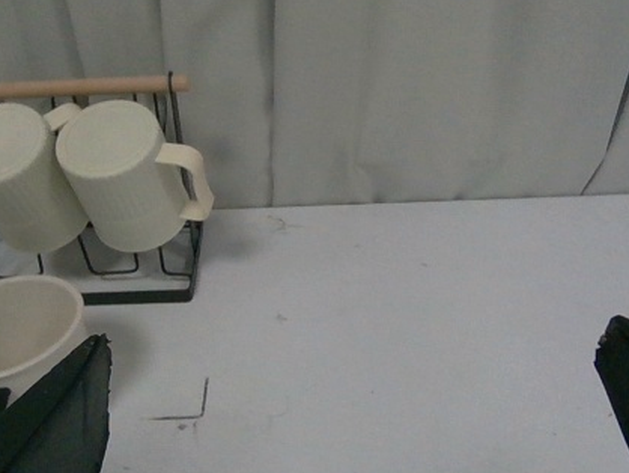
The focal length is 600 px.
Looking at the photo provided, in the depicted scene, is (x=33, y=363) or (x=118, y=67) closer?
(x=33, y=363)

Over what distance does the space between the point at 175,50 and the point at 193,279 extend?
197mm

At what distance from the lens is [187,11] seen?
0.48m

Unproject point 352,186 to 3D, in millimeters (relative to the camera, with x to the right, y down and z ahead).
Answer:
(39, -53, 621)

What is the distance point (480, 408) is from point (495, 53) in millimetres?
306

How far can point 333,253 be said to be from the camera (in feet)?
1.86

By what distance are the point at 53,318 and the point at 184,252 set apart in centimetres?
17.5

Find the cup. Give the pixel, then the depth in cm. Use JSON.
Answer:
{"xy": [3, 333], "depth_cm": 40.0}

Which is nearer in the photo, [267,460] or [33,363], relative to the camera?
[33,363]

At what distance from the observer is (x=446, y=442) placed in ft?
1.31

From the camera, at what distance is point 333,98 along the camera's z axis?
54.6 centimetres

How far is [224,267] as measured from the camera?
54.8cm

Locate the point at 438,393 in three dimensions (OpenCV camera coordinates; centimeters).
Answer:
(8.7, 11.0, 43.2)

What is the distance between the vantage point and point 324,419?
41.2 centimetres

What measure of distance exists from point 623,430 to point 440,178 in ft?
1.77

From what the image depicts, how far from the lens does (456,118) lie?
1.888 feet

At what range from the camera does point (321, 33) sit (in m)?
0.50

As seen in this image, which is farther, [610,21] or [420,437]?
[610,21]
